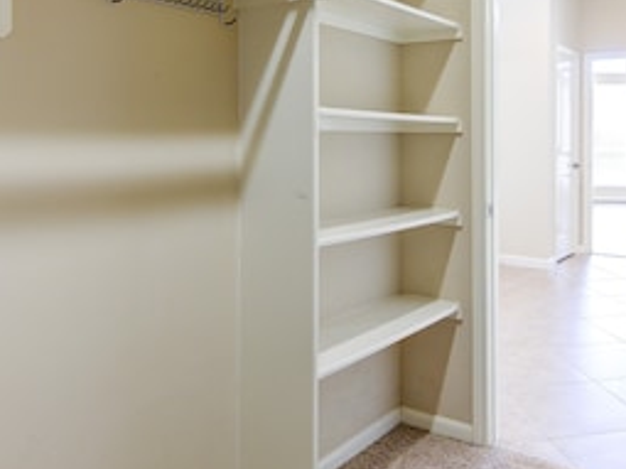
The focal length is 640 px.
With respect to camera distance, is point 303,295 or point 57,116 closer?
point 57,116

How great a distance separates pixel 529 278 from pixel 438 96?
11.4 feet

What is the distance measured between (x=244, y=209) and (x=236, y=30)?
1.75ft

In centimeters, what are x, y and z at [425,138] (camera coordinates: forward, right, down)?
(255, 48, -40)

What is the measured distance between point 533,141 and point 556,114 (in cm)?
33

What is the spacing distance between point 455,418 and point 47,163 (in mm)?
1871

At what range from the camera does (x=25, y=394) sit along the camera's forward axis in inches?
60.1

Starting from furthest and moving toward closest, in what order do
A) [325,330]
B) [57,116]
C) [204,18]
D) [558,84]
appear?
1. [558,84]
2. [325,330]
3. [204,18]
4. [57,116]

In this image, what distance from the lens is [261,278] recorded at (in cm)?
192

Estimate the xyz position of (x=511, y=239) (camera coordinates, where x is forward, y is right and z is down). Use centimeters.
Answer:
(603, 196, 3)

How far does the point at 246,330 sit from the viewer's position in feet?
6.48

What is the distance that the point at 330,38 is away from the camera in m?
2.23

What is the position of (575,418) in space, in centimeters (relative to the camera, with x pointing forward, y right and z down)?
(280, 117, 80)

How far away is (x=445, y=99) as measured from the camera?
246cm

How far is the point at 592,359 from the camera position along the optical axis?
350 cm

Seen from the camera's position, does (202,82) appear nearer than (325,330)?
Yes

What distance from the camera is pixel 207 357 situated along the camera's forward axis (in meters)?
1.93

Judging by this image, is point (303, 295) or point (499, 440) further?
point (499, 440)

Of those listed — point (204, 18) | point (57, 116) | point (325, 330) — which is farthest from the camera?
point (325, 330)

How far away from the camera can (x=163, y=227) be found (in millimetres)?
1757

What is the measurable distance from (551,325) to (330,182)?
8.28 feet

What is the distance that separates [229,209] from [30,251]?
1.91ft

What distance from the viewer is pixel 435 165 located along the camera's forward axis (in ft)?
8.30
